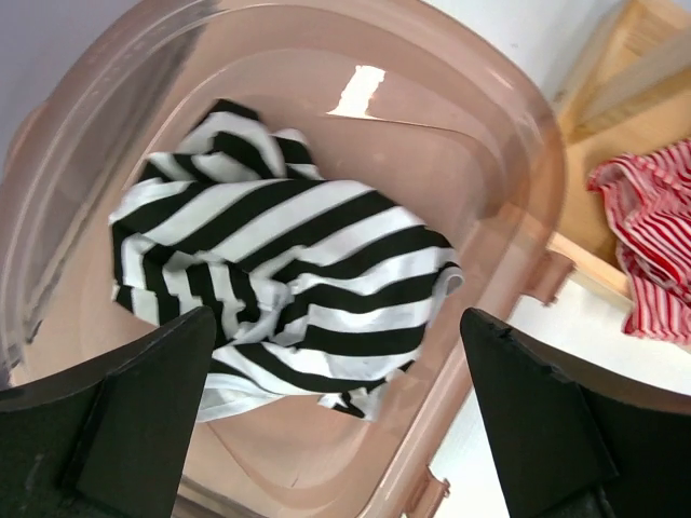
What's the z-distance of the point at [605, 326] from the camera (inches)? 16.2
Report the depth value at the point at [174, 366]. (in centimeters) 11.2
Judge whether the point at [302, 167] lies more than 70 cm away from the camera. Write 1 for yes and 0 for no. 0
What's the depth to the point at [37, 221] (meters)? 0.297
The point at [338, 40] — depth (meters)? 0.334
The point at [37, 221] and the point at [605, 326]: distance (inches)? 19.6
